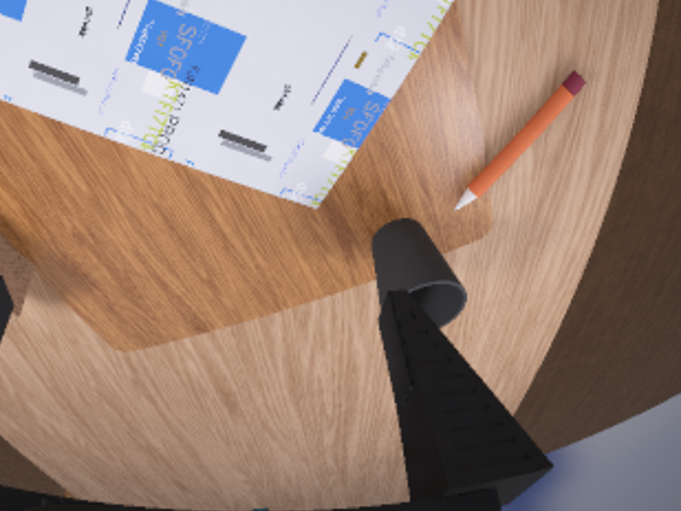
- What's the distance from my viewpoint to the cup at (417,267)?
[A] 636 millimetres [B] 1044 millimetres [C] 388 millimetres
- C
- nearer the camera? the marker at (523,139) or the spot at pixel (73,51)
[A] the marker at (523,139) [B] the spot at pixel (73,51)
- B
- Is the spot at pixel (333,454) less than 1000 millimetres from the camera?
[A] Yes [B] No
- A
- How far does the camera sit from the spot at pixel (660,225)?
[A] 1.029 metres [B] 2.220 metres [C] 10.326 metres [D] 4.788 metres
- B
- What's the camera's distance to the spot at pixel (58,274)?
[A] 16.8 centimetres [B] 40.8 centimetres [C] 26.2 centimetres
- B
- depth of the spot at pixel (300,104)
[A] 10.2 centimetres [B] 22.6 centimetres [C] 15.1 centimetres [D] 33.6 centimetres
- D
